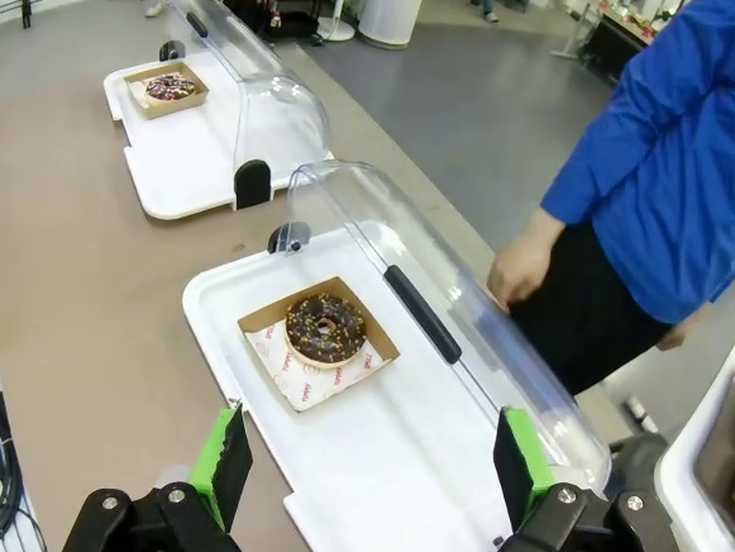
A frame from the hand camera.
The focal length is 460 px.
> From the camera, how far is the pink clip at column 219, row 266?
Pink clip not visible.
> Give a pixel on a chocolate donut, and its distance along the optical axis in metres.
column 325, row 329, 0.52 m
